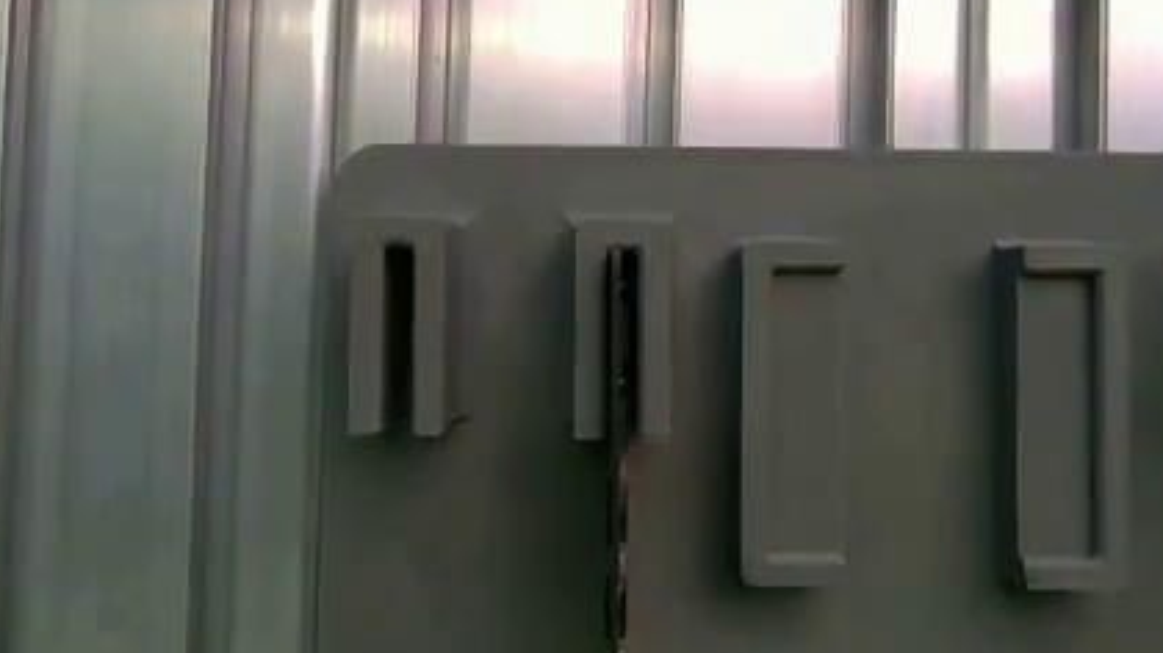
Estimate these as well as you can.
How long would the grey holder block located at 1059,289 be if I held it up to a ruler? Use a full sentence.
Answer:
Based on the photo, the length of the grey holder block located at 1059,289 is estimated at 0.058 m.
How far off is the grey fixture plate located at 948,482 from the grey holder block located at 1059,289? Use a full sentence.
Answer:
The direct distance between the grey holder block located at 1059,289 and the grey fixture plate located at 948,482 works out to 0.039 m.
